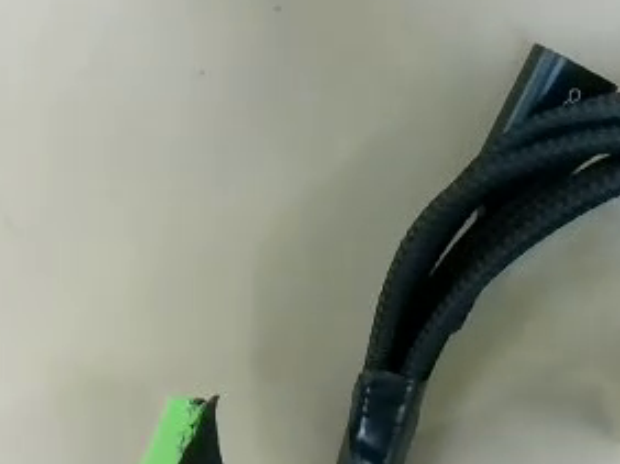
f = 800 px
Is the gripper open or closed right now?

Only one green and black tip is plainly visible, so I can't tell for sure whether it's open or closed.

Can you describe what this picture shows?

A bundled black braided cable with a dark wrap around it lies on a pale surface, with a green and black tip poking in at the bottom edge.

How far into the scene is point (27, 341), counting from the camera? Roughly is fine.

0.18 meters

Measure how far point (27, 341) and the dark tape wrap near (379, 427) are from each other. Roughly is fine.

0.09 meters

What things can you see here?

black braided cable, green and black gripper tip, pale surface

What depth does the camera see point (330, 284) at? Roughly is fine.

0.16 meters

